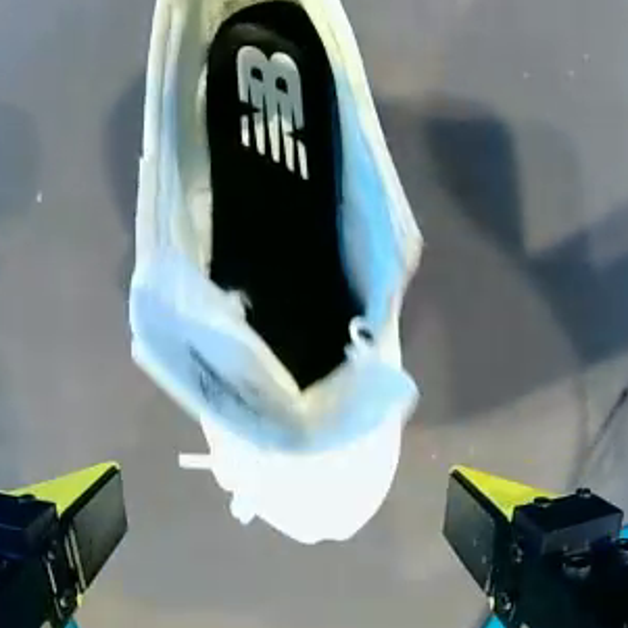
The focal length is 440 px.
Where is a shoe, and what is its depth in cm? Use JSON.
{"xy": [170, 195], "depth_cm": 13.5}
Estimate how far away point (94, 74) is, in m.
0.205
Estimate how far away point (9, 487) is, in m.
0.276
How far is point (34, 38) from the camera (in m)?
0.197
